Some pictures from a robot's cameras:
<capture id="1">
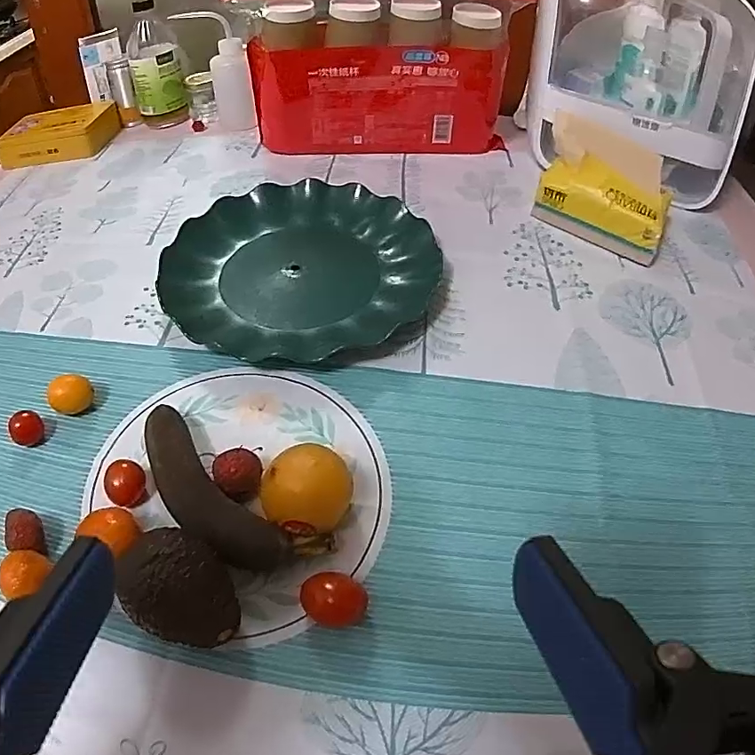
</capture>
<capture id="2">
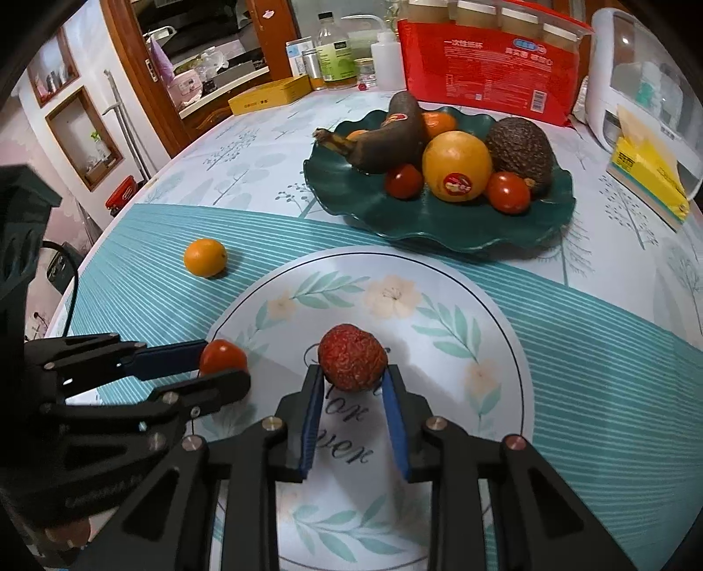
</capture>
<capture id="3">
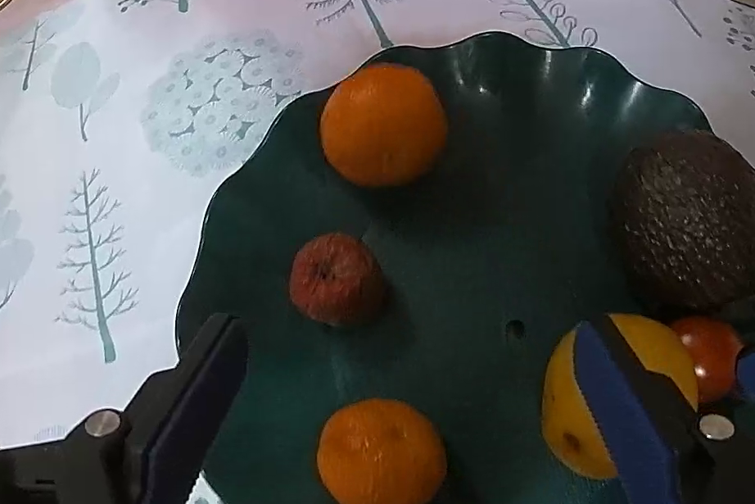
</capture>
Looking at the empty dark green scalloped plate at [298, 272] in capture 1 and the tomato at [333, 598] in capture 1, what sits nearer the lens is the tomato.
